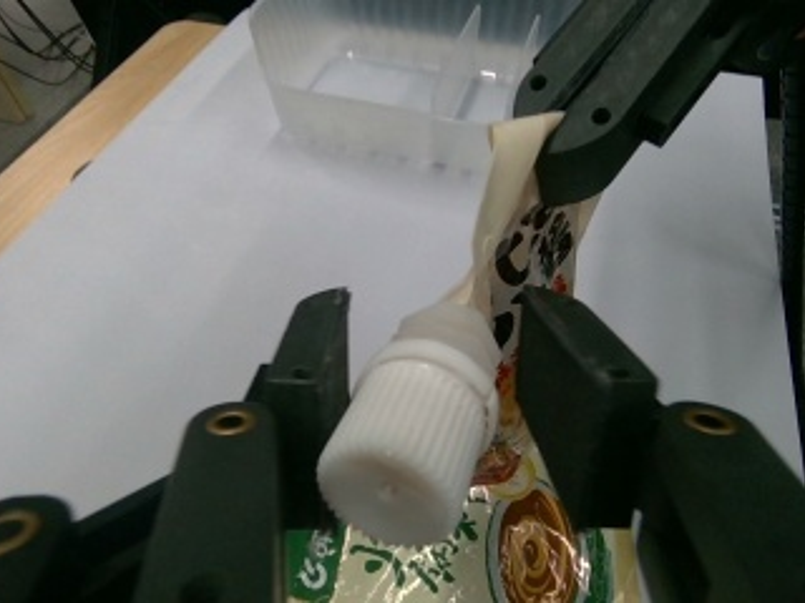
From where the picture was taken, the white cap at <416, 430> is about 73 millimeters away.
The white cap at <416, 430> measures 20 millimeters across.
